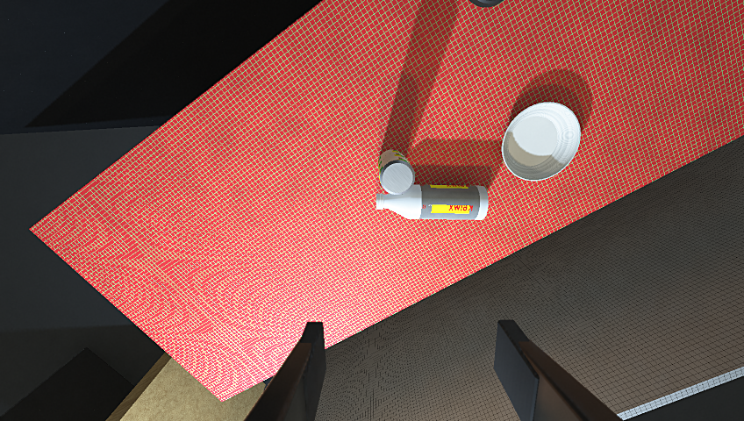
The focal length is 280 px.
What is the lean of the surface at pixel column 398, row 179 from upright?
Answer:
90 degrees
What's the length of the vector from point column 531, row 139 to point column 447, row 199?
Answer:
199 mm
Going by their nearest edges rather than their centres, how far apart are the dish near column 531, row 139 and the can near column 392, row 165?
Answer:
171 mm
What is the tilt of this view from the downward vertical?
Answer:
19 degrees
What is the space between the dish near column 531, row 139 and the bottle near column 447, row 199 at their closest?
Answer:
52 mm
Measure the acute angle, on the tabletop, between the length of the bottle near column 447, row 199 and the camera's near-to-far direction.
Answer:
89 degrees
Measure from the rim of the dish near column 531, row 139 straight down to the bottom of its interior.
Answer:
26 mm
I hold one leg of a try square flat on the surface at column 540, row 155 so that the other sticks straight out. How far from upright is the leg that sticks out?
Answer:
0 degrees
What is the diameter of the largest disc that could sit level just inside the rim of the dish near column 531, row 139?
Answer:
133 mm
